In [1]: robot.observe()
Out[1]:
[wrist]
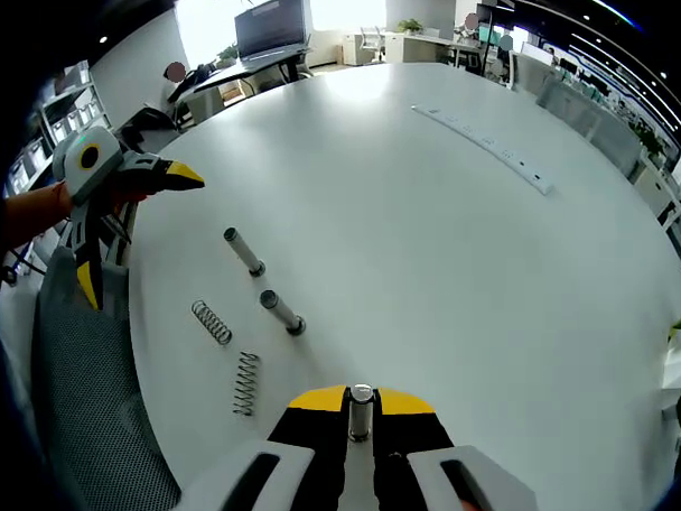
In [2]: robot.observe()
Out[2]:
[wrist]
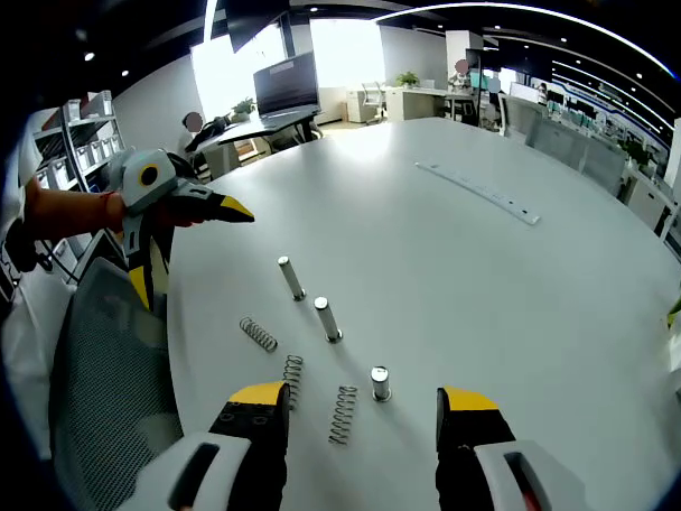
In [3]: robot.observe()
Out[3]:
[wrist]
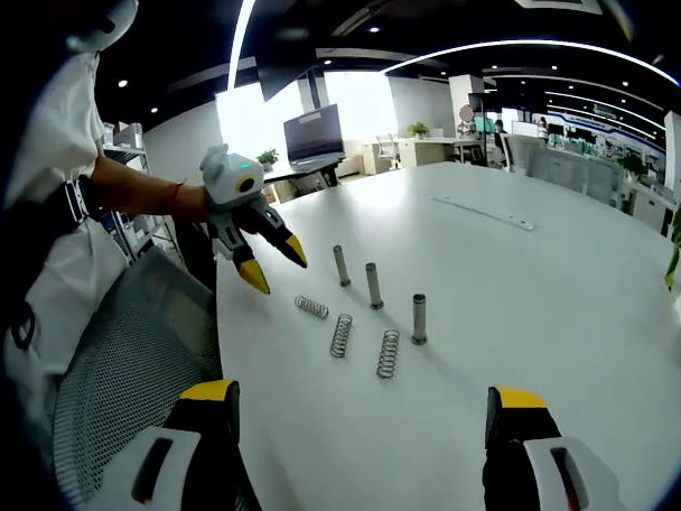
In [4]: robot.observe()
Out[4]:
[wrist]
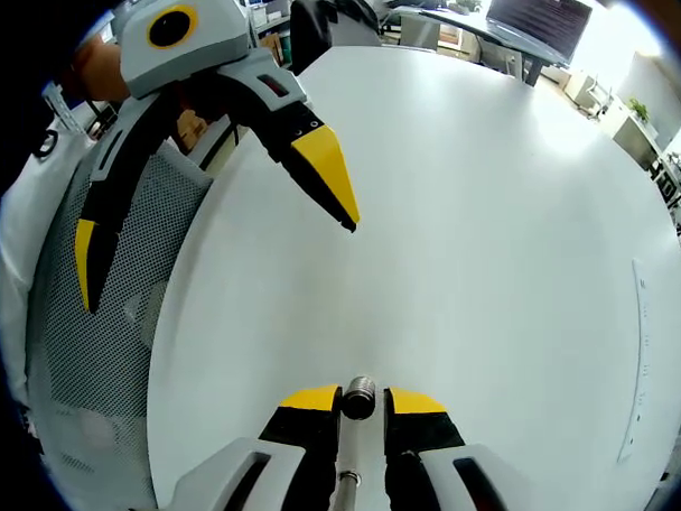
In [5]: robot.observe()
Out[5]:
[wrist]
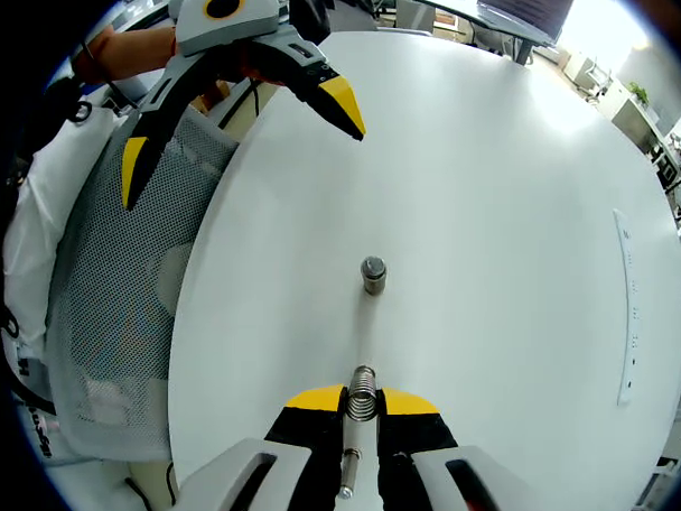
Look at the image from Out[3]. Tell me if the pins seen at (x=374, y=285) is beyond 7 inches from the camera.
Yes.
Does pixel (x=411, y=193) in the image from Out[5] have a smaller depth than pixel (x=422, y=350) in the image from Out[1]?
No.
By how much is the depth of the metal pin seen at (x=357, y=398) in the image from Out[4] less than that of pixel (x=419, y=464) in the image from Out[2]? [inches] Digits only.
1.2
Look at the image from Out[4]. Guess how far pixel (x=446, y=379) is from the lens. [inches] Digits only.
5.4
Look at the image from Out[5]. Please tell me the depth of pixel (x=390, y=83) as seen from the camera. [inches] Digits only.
11.1
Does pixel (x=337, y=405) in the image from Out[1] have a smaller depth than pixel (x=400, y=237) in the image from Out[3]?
Yes.
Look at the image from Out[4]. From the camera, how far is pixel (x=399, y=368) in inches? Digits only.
5.7
